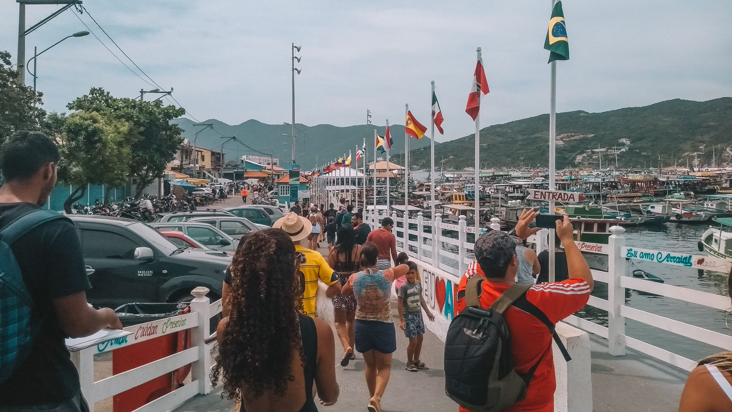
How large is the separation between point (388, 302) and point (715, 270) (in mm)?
3415

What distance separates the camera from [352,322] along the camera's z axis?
7.29 metres

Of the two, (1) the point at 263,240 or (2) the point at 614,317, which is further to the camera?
(2) the point at 614,317

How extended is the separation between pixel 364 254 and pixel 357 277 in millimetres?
248

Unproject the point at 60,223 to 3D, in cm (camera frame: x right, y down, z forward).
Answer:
(-131, 7, 242)

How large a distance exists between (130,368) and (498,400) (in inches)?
125

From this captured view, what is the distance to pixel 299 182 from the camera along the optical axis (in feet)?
142

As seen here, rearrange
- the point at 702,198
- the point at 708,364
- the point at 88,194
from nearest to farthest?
the point at 708,364 < the point at 88,194 < the point at 702,198

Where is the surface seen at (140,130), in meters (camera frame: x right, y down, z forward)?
(-11.11, -3.72, 27.81)

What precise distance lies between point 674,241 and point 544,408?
4601 cm

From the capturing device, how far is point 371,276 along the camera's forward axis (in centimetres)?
566

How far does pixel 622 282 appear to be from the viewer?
6992 mm

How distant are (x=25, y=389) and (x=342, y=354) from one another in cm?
564

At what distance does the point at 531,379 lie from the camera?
2.97 meters

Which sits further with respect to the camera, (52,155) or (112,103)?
(112,103)

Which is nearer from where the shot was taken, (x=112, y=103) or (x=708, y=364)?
(x=708, y=364)

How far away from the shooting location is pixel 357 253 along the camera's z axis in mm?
7305

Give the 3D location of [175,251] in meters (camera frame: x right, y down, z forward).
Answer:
(-2.77, 0.66, 8.23)

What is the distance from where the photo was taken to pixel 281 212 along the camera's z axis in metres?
23.1

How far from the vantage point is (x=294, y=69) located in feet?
151

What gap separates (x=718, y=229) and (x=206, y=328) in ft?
87.6

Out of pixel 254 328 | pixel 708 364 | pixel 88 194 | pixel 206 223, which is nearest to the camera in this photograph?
pixel 708 364

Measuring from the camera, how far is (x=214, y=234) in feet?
45.4
